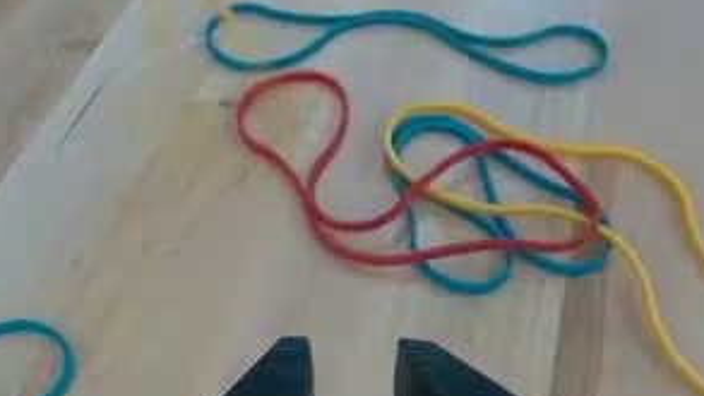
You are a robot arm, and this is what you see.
What's the z-distance of the surface at (681,66) from the camera? Round it.
About 0.28 meters

Let me know the depth of the surface at (20,382). Round it.
About 0.20 meters

How far is the surface at (80,87) from me, looking through this camera? Round it.
About 0.28 meters

